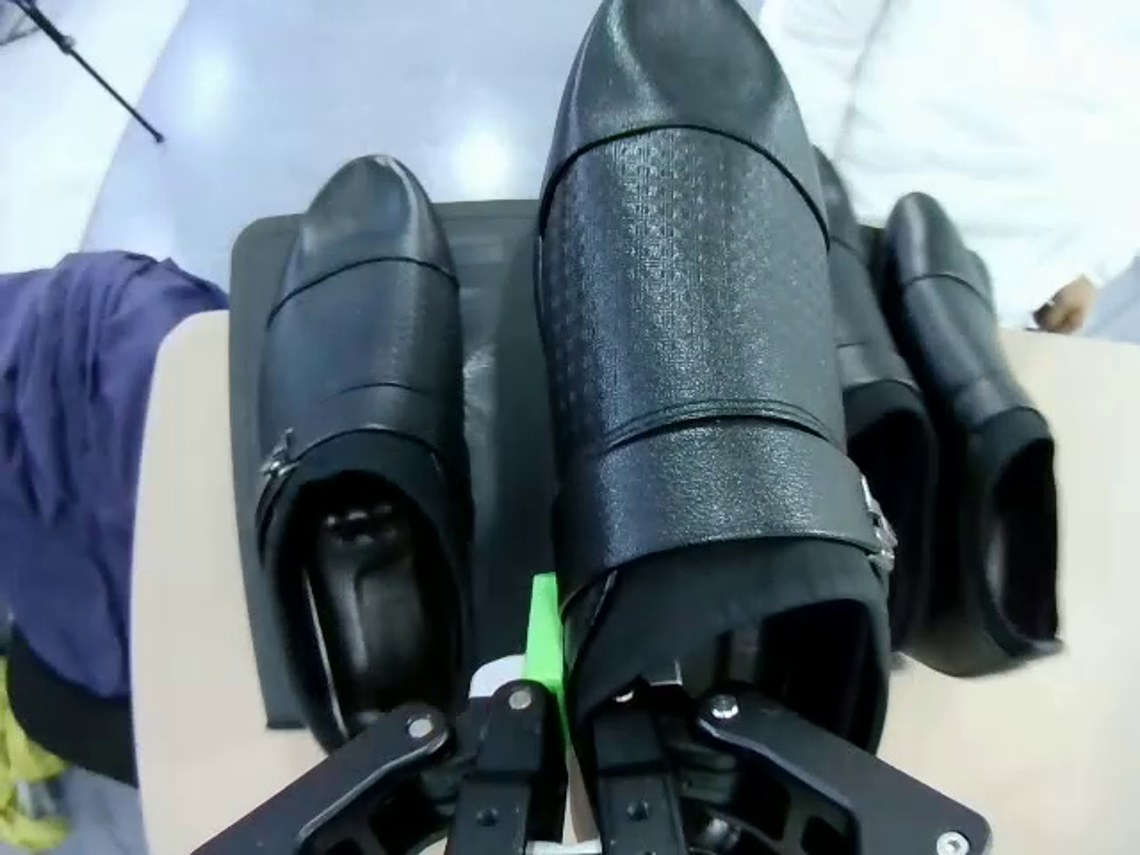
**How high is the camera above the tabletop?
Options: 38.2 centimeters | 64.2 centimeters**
38.2 centimeters

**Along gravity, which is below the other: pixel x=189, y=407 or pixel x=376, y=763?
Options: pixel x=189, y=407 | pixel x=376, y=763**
pixel x=189, y=407

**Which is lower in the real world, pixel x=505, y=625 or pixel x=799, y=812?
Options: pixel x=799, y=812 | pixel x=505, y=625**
pixel x=505, y=625

